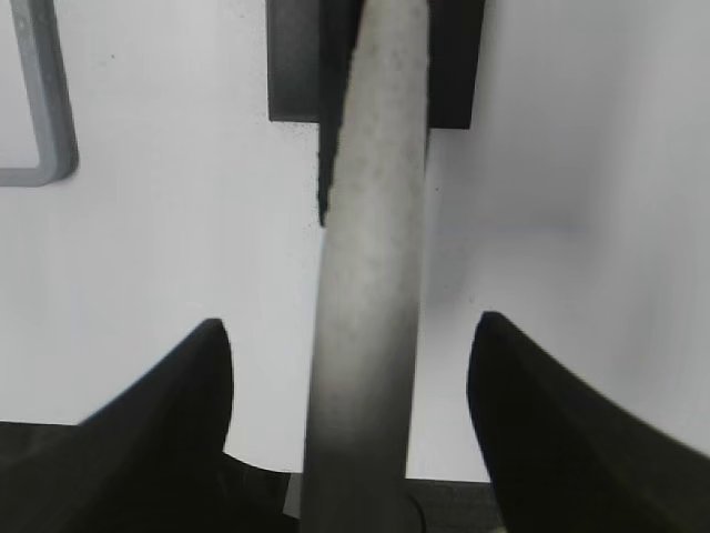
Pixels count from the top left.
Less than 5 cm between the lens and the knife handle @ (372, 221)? No.
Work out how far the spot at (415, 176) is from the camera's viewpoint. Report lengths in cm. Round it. I'd estimate 8 cm.
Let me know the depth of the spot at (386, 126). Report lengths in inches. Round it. Close to 3 in.
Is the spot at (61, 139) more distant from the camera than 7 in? Yes.
